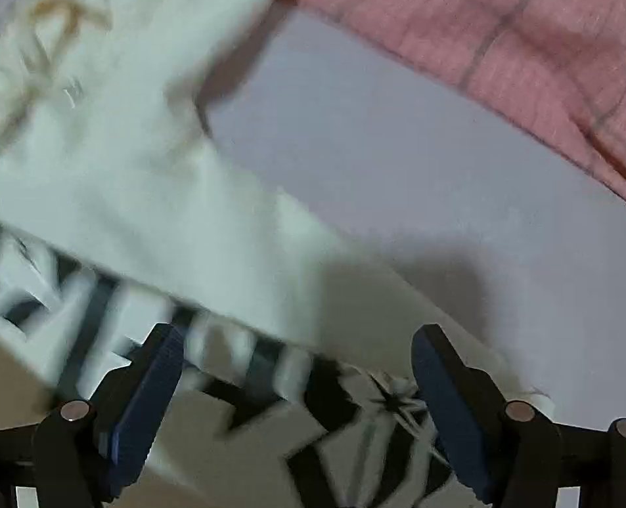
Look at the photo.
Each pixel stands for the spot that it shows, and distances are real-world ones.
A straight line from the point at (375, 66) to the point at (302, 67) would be five centimetres long.
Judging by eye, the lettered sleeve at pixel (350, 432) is fourteen centimetres from the camera.
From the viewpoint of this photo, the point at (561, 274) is twenty-one centimetres away.
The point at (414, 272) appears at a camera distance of nineteen centimetres.
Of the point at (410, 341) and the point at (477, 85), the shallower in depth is the point at (410, 341).
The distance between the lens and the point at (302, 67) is twenty-six centimetres.
